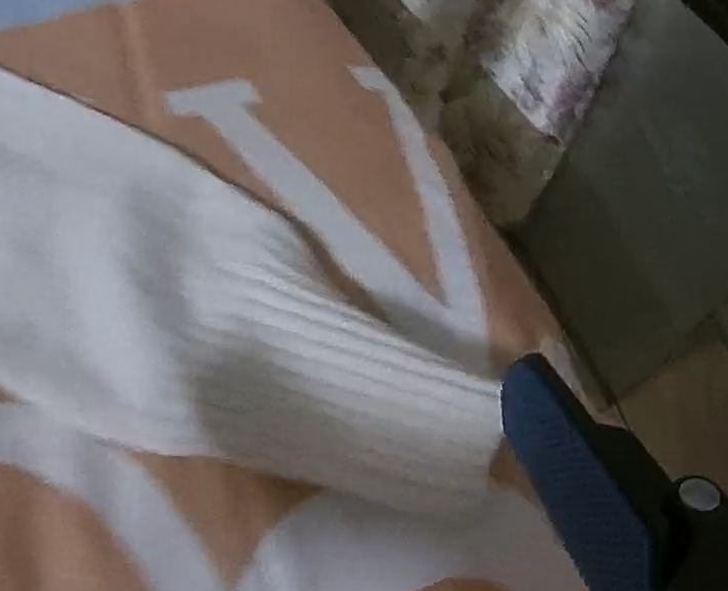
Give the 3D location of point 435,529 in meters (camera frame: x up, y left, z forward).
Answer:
(-0.061, -0.020, 0.156)

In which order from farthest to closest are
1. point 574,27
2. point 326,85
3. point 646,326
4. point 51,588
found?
point 646,326 → point 574,27 → point 326,85 → point 51,588

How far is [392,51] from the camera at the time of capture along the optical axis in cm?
66.2

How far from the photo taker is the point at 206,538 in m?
0.148

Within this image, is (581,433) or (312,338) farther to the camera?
(312,338)

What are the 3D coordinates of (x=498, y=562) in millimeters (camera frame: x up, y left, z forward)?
(-70, -37, 151)

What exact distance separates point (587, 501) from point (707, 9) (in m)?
0.672

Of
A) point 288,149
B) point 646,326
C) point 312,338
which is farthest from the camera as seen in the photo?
point 646,326

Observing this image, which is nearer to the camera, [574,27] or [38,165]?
[38,165]

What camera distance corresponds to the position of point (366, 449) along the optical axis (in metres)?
0.156

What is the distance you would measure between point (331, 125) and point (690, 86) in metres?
0.570

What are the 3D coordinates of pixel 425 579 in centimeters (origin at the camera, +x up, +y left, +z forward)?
(-7.2, -1.8, 14.8)

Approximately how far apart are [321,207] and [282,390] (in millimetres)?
73

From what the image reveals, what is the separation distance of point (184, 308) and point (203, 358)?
0.017 metres

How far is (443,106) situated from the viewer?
0.771 metres

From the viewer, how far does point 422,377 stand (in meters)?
0.160

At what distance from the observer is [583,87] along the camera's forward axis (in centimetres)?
71.9

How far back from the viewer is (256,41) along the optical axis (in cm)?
25.6

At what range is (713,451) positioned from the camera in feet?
3.034

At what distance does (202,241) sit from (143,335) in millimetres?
37

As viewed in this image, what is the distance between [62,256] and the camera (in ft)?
0.575

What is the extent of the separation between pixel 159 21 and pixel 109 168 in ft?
0.324

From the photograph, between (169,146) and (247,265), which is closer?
(247,265)
